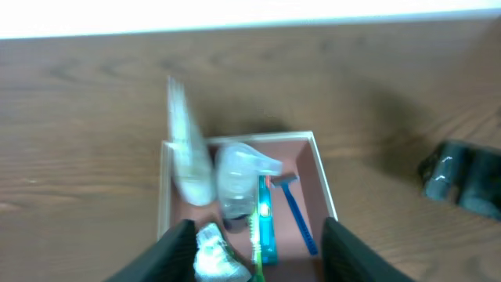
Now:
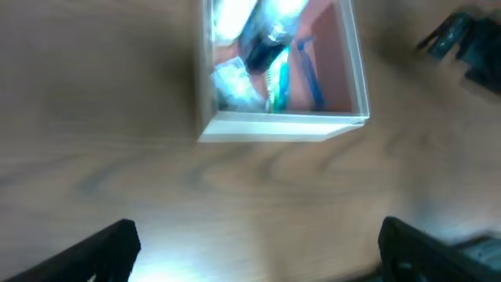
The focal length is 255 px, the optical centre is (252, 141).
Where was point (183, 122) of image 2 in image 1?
out of view
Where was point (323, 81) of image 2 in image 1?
[312, 228]
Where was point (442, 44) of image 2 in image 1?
[433, 186]
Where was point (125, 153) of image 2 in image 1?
out of view
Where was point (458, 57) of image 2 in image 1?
[456, 203]
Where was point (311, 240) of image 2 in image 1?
out of view
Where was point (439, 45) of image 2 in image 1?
[430, 187]
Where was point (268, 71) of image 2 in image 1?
[250, 226]
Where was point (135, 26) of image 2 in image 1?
[122, 202]
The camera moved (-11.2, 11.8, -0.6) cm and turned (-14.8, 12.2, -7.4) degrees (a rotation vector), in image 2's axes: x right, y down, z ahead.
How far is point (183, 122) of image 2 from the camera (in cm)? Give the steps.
Match in image 1: out of view, so can't triangulate
Estimated depth ≈ 32.2 cm
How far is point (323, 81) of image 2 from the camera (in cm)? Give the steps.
Match in image 1: (312, 228)
Lens distortion: small
Without the rotation = (312, 228) rotated by (14.8, -12.2, 7.4) degrees = (248, 161)
Shift in y = 161 − 81 = 80 px
Pixels from centre = 161 − 141 = 20 px
Depth = (focal length × move down − pixels from centre × move ahead) / shift = (255 × 11.8 − 20 × (-0.6)) / 80 = (3009 − (-12)) / 80 = 3021 / 80 = 37.8 cm
